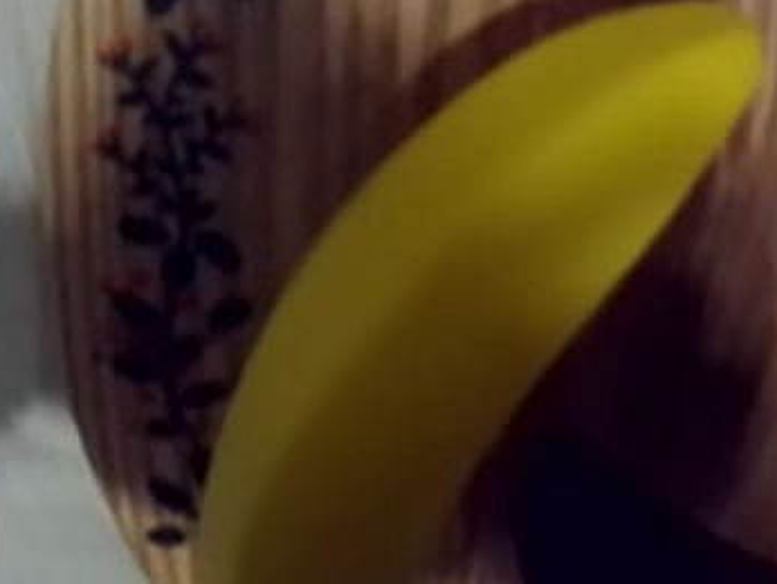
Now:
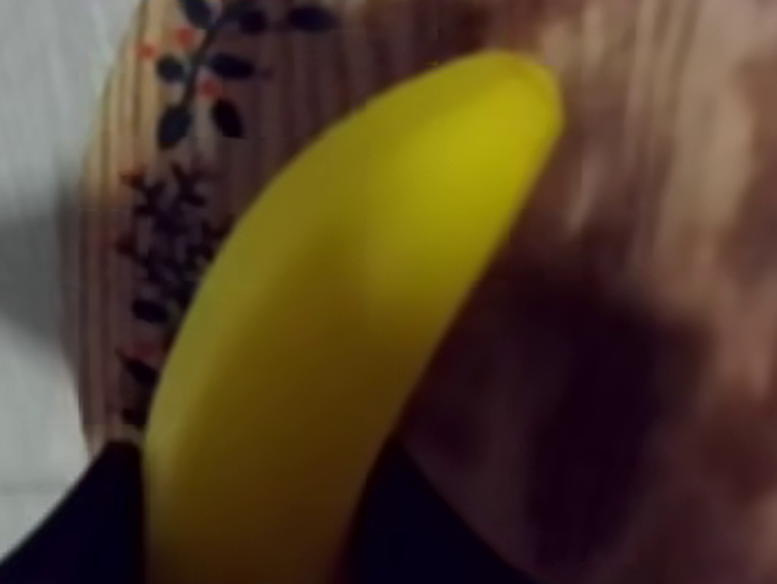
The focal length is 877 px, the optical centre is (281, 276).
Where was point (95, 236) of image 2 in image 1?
[71, 139]
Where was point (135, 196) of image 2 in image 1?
[119, 81]
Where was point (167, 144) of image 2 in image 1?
[158, 9]
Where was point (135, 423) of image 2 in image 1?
[132, 378]
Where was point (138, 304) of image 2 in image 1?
[127, 223]
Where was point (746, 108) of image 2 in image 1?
out of view
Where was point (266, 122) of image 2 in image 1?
out of view
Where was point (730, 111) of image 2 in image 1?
out of view
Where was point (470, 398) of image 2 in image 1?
hidden
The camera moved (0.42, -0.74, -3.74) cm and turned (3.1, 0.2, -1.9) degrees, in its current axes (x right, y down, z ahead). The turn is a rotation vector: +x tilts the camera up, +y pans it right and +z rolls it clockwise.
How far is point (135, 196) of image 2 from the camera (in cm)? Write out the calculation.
Match in image 1: (119, 81)
Lens distortion: small
Without the rotation = (119, 81) rotated by (-3.1, -0.2, 1.9) degrees = (123, 125)
Parallax in y = 125 - 196 = -71 px
Pixels from centre = 125 - 276 = -151 px
Depth = (focal length * move down - pixels from centre * move ahead) / parallax = (877 * (-0.74) - (-151) * (-3.74)) / (-71) = (-648.98 - 564.74) / (-71) = -1213.72 / (-71) = 17.1 cm
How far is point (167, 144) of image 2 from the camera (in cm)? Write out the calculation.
Match in image 1: (158, 9)
Lens distortion: too large to triangulate
Depth: about 15.6 cm
